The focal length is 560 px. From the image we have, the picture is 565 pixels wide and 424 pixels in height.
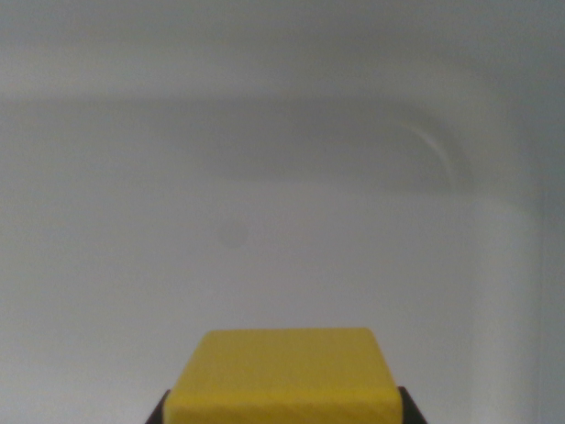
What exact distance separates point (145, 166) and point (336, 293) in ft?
0.37

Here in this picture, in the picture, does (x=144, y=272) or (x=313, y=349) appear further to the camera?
(x=144, y=272)

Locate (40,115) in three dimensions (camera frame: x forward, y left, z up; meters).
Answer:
(0.277, 0.118, 0.047)

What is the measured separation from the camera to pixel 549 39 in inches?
10.35

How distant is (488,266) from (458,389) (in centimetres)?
6.4

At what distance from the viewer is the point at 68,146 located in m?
0.28

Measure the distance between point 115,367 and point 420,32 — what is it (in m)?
0.22

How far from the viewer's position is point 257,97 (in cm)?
27.2

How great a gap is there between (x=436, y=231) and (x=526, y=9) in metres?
0.11

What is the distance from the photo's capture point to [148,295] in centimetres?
28.3

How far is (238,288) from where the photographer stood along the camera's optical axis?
0.922 feet

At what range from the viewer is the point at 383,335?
11.01 inches

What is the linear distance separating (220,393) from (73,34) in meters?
0.23

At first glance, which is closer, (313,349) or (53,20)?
(313,349)

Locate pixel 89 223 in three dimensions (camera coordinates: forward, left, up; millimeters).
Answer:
(281, 96, -6)

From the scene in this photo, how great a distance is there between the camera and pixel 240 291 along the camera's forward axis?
0.922ft

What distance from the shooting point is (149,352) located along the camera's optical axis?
11.25 inches

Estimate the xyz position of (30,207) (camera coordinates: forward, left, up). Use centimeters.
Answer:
(28.2, 12.5, 0.2)

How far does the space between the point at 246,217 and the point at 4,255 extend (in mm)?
123

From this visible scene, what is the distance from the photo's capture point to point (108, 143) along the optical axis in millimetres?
277
